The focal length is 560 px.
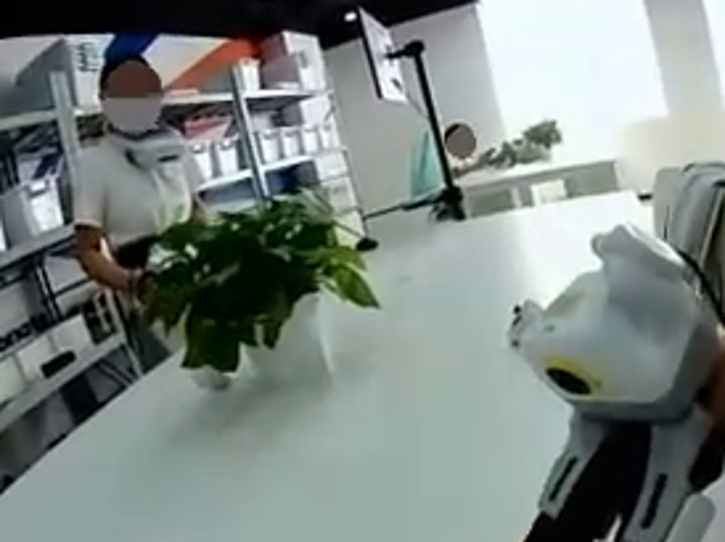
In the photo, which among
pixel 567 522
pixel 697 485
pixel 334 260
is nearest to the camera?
pixel 697 485

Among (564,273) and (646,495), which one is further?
(564,273)

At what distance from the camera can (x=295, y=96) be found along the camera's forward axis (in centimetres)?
449.4

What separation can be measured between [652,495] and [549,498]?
0.07 metres

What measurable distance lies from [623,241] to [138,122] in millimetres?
1722

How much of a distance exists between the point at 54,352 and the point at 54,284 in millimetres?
493

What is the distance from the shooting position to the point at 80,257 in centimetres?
153.7

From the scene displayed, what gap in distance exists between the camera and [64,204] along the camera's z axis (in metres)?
2.31

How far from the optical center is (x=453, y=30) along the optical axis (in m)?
5.59

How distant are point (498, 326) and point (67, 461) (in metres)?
0.82

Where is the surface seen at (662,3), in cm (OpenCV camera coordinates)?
(279.4, -291.6, 469.3)

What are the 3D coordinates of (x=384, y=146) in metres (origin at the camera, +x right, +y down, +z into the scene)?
(0.193, -1.321, 5.878)

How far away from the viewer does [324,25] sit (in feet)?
18.79

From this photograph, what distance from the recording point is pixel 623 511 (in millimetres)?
240

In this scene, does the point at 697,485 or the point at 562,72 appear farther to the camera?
the point at 562,72

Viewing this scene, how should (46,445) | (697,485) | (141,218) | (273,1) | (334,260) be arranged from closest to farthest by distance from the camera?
1. (697,485)
2. (334,260)
3. (141,218)
4. (46,445)
5. (273,1)

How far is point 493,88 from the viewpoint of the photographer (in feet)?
18.09

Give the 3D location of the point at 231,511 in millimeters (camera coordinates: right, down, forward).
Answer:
(-155, 251, 563)

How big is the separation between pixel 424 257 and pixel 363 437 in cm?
94.1

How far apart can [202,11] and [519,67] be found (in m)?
3.17

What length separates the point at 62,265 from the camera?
8.922ft

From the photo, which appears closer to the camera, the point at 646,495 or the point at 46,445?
the point at 646,495

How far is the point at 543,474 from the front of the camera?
44.9 cm
